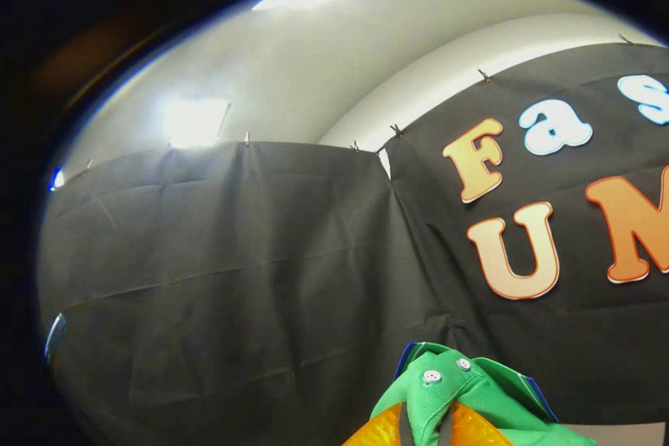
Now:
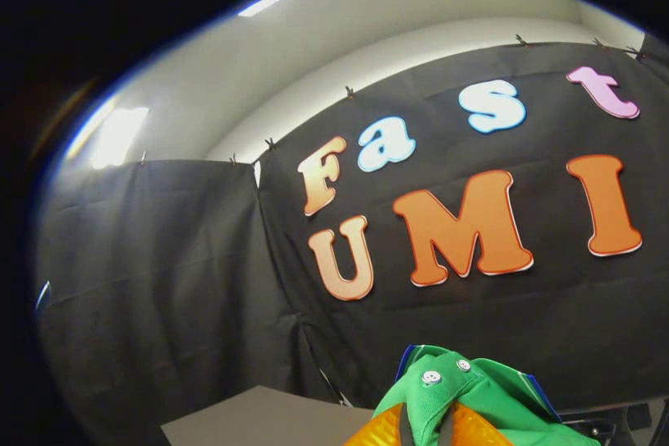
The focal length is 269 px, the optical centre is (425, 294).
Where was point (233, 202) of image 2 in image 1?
[365, 189]
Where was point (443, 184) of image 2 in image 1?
[635, 171]
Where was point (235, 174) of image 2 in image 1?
[362, 160]
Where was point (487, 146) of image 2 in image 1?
[665, 137]
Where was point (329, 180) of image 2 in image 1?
[491, 163]
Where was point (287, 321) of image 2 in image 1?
[436, 323]
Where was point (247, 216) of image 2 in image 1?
[383, 204]
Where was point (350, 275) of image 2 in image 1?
[527, 270]
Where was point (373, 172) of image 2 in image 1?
[547, 156]
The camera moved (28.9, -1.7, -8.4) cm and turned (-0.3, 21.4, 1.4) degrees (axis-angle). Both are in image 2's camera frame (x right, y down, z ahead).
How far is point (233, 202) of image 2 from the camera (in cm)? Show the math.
Same point in image 1: (365, 189)
Lens distortion: too large to triangulate
Estimated depth ≈ 102.0 cm
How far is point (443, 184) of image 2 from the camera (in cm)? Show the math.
Same point in image 1: (635, 171)
Lens distortion: too large to triangulate
Estimated depth ≈ 74.3 cm
